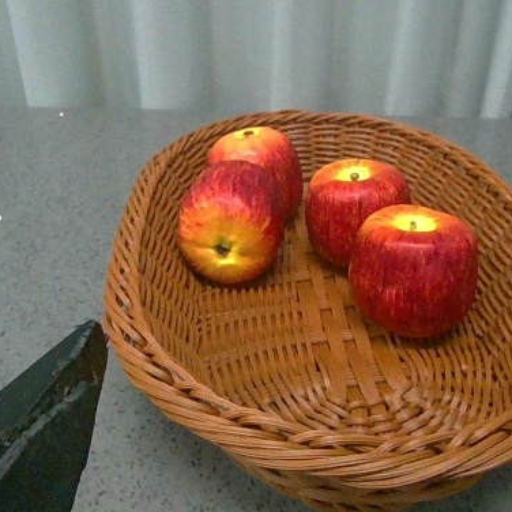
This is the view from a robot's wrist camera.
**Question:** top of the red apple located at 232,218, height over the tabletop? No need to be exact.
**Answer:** 8 cm

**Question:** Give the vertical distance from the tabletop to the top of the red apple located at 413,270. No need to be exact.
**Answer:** 8 cm

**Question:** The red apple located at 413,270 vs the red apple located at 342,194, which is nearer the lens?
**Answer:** the red apple located at 413,270

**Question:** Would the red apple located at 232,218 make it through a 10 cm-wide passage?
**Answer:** yes

